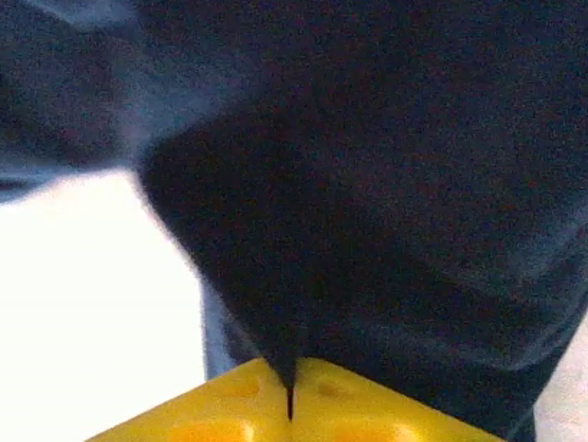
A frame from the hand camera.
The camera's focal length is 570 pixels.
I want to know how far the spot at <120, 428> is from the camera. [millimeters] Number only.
70
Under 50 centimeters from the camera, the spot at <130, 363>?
yes
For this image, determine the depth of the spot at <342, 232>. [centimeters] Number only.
13.2
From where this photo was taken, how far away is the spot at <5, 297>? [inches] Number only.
8.5
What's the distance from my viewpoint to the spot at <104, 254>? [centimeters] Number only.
18.8
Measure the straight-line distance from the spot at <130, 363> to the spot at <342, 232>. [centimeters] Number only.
11.5
